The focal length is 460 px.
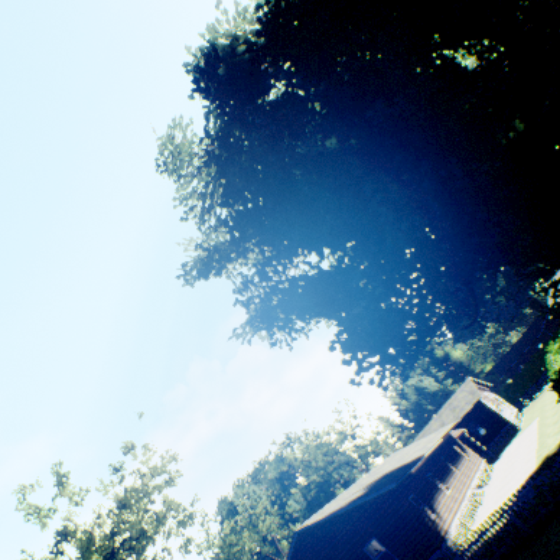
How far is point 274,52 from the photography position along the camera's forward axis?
65.7ft

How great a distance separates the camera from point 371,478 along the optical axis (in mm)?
31575

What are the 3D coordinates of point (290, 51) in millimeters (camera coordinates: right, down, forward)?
(246, -9817, 21965)

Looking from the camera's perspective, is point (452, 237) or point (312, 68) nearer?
point (312, 68)

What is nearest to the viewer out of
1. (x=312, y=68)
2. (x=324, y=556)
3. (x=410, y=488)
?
(x=312, y=68)

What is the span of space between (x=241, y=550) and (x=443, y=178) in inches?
2713

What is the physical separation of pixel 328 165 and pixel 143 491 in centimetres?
2100

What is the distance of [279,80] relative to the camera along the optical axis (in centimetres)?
2342

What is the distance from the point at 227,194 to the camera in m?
26.5

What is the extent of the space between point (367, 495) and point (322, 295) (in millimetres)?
12356

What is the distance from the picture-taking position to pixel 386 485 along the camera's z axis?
23913 millimetres

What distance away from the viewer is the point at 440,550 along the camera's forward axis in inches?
894

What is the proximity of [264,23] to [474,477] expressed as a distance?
107ft

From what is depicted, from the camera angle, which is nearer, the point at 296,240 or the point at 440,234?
the point at 440,234

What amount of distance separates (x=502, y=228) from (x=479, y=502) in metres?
18.4

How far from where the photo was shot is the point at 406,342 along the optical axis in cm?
2732

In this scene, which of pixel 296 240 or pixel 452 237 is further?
pixel 296 240

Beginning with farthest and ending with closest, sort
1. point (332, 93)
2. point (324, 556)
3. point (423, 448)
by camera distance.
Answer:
point (423, 448), point (324, 556), point (332, 93)

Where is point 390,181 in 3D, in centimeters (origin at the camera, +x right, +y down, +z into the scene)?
(554, -500, 2635)

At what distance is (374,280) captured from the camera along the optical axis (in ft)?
84.1

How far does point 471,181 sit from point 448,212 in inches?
68.4

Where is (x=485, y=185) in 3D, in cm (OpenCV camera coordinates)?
(967, -435, 2494)

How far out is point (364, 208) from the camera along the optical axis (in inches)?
1053
